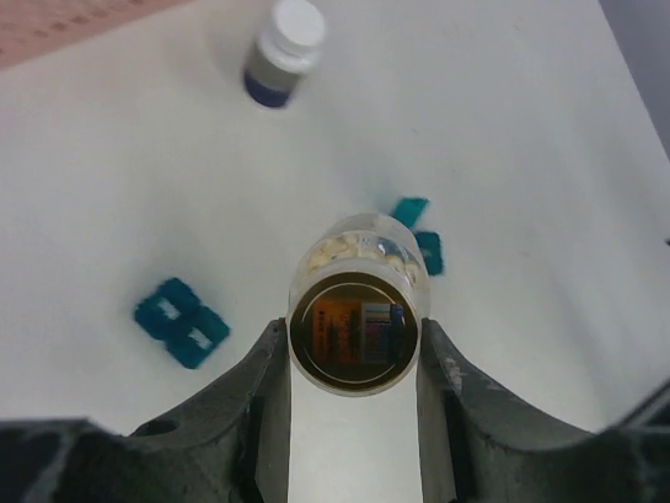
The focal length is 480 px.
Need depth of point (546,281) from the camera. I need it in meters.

About 0.496 m from the camera.

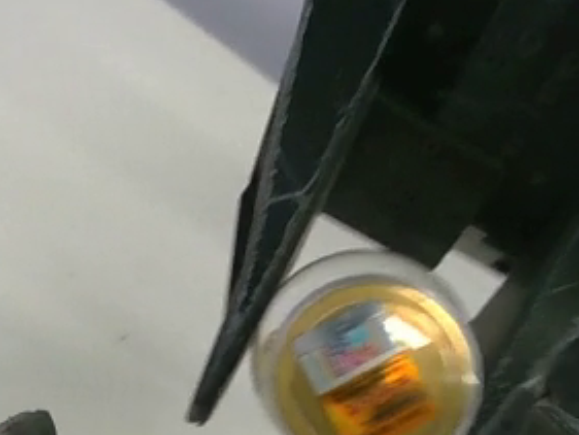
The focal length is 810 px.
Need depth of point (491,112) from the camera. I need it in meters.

About 0.191 m from the camera.

